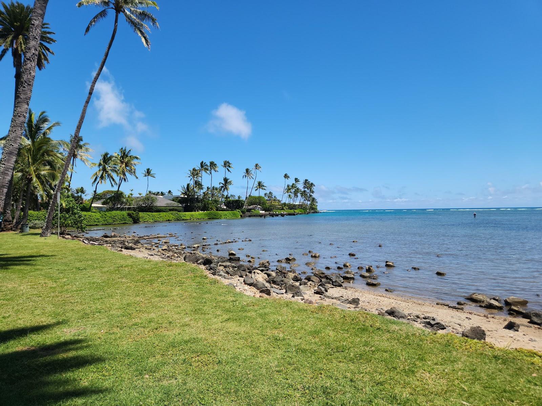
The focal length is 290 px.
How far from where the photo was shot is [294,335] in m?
5.86

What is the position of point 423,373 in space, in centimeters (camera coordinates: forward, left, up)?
(451, -237, -266)

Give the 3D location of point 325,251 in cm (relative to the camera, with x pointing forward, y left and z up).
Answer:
(2712, -512, -452)

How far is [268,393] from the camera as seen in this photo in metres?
3.94

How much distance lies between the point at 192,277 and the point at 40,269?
589 centimetres

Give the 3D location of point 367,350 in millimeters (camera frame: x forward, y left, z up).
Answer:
(5258, -1750, -2684)

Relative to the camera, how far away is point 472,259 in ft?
70.5

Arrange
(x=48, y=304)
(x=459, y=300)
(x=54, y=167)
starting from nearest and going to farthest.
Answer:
(x=48, y=304) → (x=459, y=300) → (x=54, y=167)

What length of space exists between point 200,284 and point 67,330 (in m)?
4.45

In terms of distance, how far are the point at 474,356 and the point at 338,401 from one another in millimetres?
2973

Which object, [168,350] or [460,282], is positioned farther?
[460,282]

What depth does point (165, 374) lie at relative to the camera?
4.35 metres

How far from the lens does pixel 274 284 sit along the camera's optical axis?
12.9 m

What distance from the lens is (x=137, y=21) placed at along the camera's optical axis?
906 inches

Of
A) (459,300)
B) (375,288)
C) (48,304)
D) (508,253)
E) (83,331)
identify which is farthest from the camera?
(508,253)

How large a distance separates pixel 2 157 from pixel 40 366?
935 centimetres

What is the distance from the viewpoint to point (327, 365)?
15.5ft

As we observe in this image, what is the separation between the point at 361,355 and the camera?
16.7ft

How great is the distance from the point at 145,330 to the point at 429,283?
1428cm

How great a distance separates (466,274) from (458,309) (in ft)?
24.8

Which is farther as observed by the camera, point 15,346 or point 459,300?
point 459,300

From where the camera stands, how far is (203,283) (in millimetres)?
10000

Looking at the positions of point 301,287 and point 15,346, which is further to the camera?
point 301,287
